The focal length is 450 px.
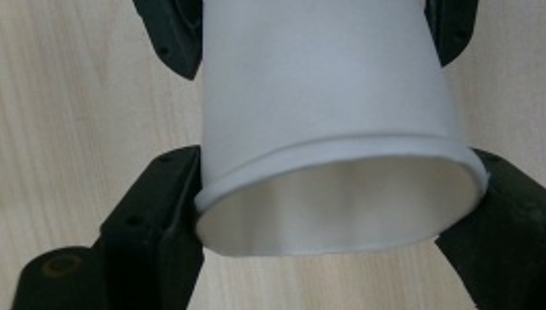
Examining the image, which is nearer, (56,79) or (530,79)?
(530,79)

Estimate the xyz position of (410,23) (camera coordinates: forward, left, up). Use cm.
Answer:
(7.8, -2.4, 2.3)

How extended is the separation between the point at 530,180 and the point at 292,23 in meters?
0.051

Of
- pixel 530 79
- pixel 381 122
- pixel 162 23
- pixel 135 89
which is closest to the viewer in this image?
pixel 381 122

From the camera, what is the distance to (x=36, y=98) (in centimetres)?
20.6

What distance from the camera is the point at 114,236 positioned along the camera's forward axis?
0.068 metres

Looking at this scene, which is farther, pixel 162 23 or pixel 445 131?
pixel 162 23

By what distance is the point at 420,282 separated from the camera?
19.4cm

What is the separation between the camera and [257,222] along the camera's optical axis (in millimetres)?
101

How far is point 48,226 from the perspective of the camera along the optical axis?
21.4 centimetres

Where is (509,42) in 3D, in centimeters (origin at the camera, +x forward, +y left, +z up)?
(17.7, -9.6, 4.6)

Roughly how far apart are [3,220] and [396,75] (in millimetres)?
212

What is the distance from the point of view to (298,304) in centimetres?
20.2

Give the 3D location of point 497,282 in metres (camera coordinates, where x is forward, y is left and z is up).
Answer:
(0.078, -0.040, -0.022)

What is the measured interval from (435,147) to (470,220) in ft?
0.090

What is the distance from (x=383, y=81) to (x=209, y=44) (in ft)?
0.117

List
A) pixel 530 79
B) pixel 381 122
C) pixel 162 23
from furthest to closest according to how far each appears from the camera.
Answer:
pixel 530 79
pixel 162 23
pixel 381 122

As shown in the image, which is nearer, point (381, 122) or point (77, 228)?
point (381, 122)

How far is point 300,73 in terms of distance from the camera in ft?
0.229

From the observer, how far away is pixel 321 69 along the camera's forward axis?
70 millimetres

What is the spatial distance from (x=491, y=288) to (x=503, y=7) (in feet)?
0.452

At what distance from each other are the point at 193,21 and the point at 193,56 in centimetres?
1.1

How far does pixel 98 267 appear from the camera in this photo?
0.066 meters
